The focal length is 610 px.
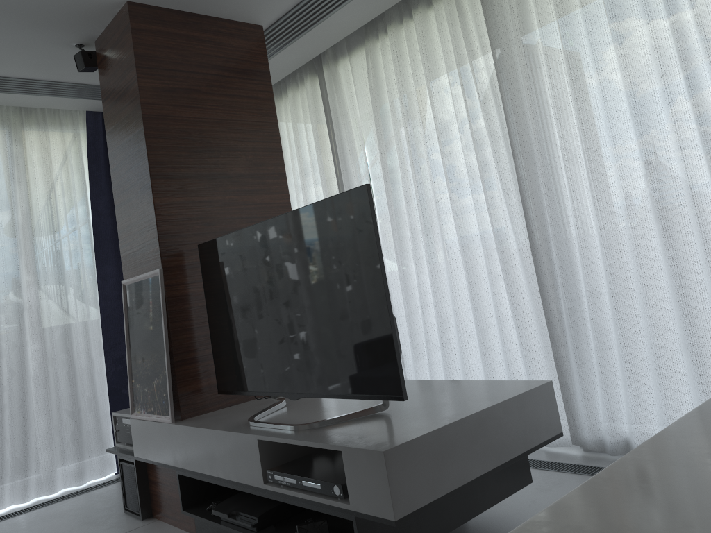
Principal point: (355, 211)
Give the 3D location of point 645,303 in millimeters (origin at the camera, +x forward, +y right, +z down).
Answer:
(2651, 1253, 397)

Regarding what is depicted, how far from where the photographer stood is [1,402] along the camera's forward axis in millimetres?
3782

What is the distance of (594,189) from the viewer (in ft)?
9.10

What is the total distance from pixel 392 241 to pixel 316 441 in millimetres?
2046

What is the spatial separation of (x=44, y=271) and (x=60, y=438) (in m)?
1.11

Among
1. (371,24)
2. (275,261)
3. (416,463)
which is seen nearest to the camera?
(416,463)

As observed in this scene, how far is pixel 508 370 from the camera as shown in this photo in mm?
3229

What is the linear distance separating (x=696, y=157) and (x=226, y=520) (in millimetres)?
2406

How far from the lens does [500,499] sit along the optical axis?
87.8 inches

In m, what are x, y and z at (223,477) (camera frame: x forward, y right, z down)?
(2.41, -0.52, 1.05)

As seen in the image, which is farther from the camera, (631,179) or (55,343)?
(55,343)

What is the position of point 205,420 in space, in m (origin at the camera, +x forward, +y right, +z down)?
(2.70, -0.66, 0.92)

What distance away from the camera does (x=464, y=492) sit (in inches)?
83.4

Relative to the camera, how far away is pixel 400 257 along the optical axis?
3.76 metres

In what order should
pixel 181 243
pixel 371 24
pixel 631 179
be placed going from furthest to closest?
pixel 371 24
pixel 181 243
pixel 631 179

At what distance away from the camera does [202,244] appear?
2.89 m

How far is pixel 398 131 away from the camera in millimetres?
3783

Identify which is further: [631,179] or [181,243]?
[181,243]

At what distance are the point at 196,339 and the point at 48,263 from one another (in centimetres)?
182

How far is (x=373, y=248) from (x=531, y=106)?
1406 mm

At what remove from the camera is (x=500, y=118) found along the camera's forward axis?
3.21 m

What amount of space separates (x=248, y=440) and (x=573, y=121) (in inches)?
79.8

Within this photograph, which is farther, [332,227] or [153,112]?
[153,112]
